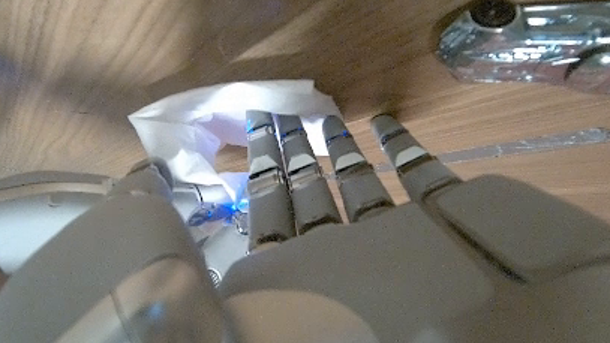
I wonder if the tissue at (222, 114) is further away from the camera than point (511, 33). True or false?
True.
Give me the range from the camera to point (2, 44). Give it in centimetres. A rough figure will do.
Estimated at 16 cm.
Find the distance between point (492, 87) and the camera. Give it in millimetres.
Its depth is about 152 mm.
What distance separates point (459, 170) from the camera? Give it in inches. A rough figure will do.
Around 9 in.
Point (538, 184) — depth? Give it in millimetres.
Its depth is about 242 mm.
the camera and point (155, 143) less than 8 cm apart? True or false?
False.
